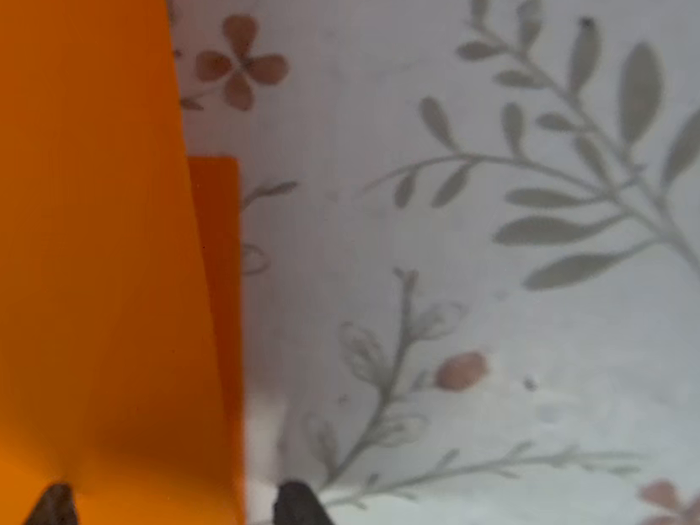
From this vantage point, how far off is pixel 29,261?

3.2 inches

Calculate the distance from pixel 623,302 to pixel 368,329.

1.4 inches

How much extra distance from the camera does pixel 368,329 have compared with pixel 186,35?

0.8 inches

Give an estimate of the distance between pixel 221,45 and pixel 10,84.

1.2 inches

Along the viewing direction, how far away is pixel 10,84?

2.8 inches

